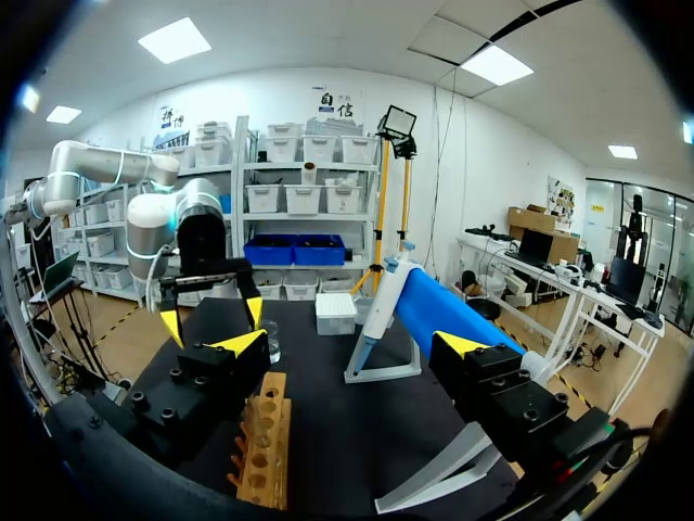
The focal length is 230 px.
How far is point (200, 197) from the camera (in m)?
0.340
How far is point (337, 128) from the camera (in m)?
2.117
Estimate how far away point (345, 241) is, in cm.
245.7
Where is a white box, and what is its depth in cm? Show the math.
Location: (301, 195)
Opposite edges: (286, 199), (319, 199)
Apparent size = 319 − 286 = 33 px
Actual size ≈ 25.4 cm
Depth = focal length × actual size / apparent size = 230 × 25.4 / 33 = 177.0 cm
